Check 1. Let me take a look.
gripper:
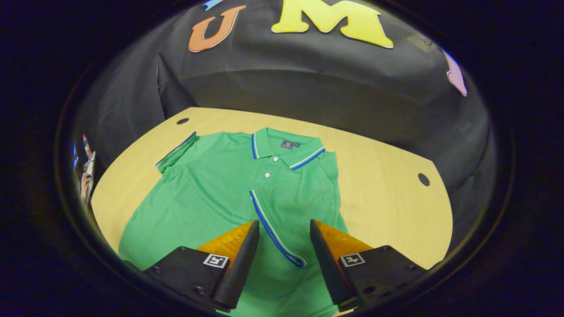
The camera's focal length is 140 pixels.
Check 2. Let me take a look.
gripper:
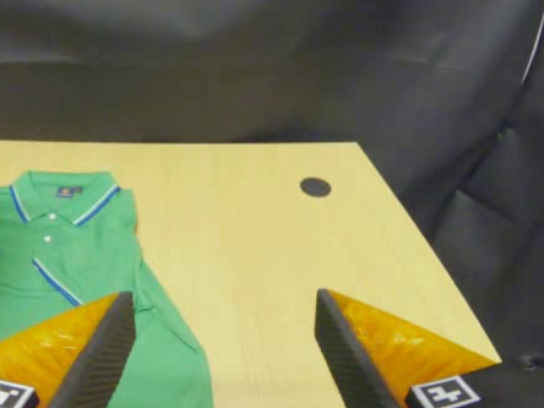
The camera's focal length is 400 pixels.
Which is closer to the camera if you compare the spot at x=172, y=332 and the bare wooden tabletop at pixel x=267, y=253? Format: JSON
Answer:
{"estimate": "spot at x=172, y=332"}
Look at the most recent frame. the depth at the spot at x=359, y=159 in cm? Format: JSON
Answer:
{"estimate_cm": 76.4}
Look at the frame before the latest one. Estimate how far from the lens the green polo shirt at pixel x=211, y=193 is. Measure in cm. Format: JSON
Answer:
{"estimate_cm": 21.2}
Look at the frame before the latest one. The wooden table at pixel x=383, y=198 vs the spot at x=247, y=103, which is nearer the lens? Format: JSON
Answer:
{"estimate": "wooden table at pixel x=383, y=198"}
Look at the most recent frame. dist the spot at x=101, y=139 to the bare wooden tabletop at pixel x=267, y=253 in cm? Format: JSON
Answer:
{"estimate_cm": 41.0}
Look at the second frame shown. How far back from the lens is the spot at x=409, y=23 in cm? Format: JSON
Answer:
{"estimate_cm": 62.7}
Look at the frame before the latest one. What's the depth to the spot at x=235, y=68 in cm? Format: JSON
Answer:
{"estimate_cm": 35.6}
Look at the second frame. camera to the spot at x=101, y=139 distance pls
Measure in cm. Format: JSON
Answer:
{"estimate_cm": 68.7}
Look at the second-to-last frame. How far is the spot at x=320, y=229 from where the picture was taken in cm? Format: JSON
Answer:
{"estimate_cm": 12.4}
